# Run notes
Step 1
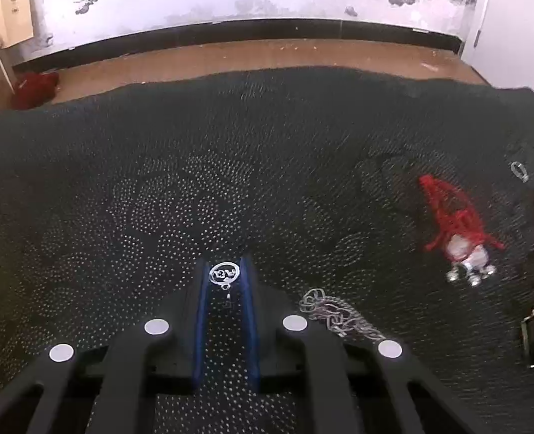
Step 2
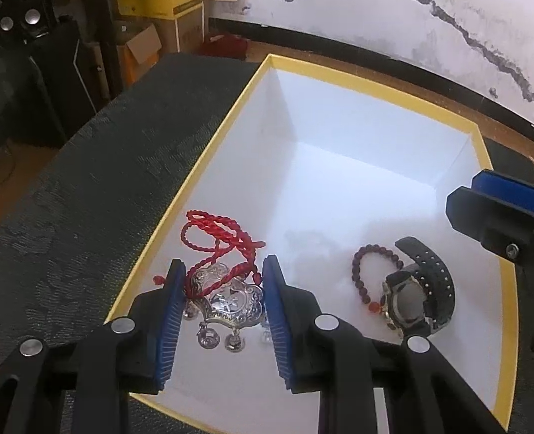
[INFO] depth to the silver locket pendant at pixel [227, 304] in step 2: 11.5 cm
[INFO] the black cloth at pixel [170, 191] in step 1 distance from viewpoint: 18.4 cm
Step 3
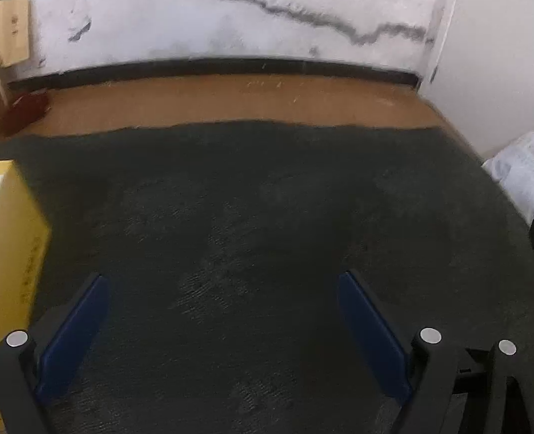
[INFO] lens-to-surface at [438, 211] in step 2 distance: 33.1 cm
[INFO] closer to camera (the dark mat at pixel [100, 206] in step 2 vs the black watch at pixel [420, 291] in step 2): The black watch
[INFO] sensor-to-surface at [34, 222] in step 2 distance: 25.7 cm
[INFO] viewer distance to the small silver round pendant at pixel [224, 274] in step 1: 12.5 cm
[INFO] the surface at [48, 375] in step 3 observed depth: 5.8 cm
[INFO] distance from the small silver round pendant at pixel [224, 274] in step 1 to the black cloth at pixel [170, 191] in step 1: 8.3 cm
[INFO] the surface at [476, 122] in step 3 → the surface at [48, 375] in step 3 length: 182.6 cm
